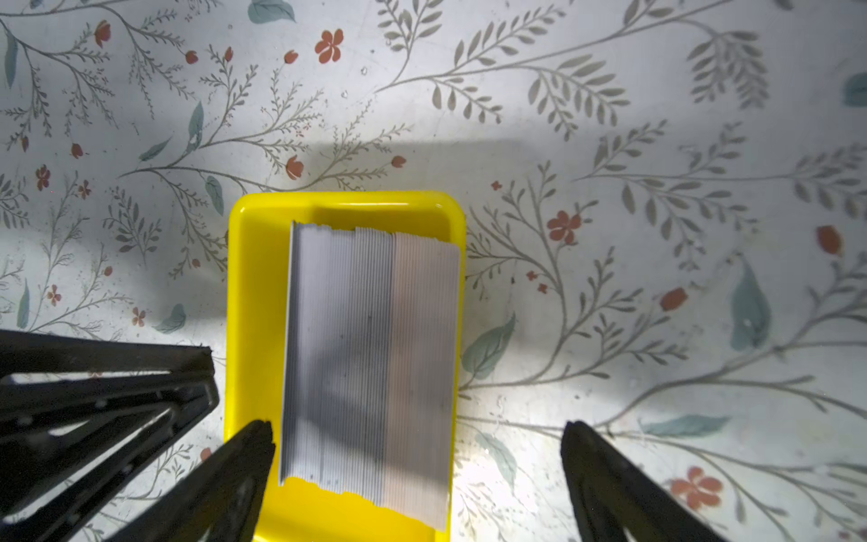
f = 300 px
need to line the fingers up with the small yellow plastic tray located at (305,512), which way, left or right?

Left

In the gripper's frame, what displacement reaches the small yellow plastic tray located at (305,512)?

Left by 4.8 cm / down by 5.4 cm / forward by 0.7 cm

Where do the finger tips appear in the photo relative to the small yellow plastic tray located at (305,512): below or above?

Above

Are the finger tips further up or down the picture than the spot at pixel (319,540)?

Up

